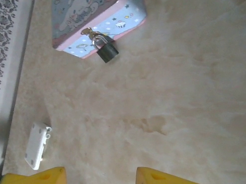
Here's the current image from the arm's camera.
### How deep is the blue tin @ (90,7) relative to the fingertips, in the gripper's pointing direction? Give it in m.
Roughly 0.283 m ahead of the tips.

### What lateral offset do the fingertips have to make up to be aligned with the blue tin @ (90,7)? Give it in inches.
Roughly 0.6 in to the left.

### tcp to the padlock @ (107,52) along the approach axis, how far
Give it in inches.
About 11.3 in along the axis.

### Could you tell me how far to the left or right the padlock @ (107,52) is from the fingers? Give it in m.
It's 0.014 m to the right.

